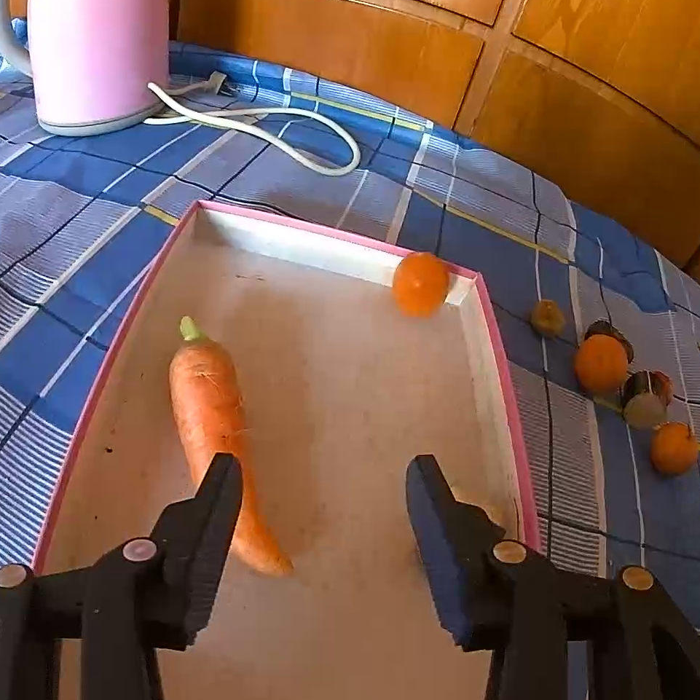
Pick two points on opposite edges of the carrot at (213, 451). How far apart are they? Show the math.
Physical span ≈ 2.4 cm
Endpoints: (187, 459), (247, 442)
Span in pixels = √((247 − 187)² + (459 − 442)²) = 62 px
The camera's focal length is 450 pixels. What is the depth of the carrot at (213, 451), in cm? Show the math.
Distance from the camera = focal length × physical span ÷ span in pixels = 450 × 2.4 ÷ 62 = 17.4 cm
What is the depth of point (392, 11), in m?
0.38
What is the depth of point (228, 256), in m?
0.26
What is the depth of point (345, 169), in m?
0.36
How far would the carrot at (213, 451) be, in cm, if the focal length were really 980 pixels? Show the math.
Distance from the camera = focal length × physical span ÷ span in pixels = 980 × 2.4 ÷ 62 = 37.9 cm
